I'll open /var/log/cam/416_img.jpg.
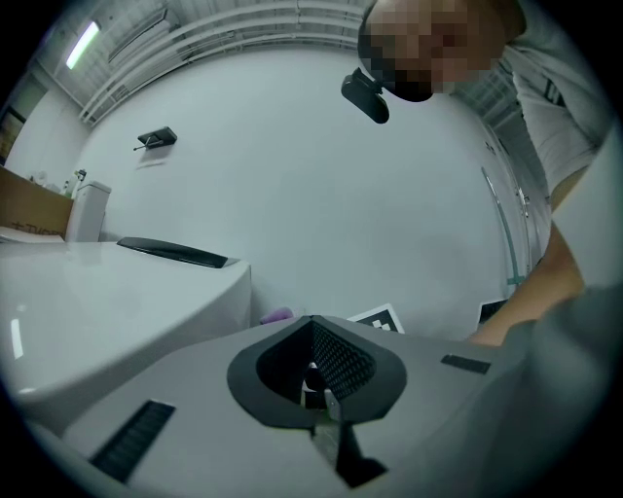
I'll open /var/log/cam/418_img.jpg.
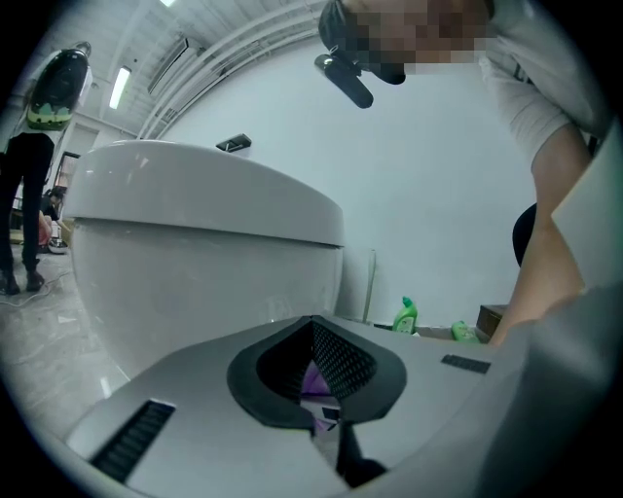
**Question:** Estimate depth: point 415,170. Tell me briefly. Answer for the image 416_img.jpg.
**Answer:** The camera is 50.3cm from point 415,170.

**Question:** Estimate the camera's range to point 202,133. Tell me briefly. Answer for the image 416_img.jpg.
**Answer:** It's about 49.1cm away.

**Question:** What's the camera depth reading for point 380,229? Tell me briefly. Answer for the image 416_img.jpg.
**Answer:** It's about 45.1cm away.

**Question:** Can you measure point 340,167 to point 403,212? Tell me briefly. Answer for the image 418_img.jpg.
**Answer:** That's roughly 33.7cm.

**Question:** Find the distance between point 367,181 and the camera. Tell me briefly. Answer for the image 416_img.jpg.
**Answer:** 47.8cm or so.

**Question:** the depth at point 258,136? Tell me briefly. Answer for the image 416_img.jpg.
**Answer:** 49.6cm.

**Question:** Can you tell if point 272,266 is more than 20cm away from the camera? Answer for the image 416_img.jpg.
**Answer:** yes

